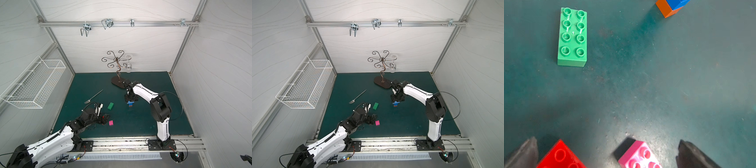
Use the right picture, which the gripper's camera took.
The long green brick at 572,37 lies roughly 11.7 cm from the fingertips.
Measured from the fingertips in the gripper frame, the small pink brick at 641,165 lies 3.2 cm right, 5.6 cm down and 2.5 cm forward.
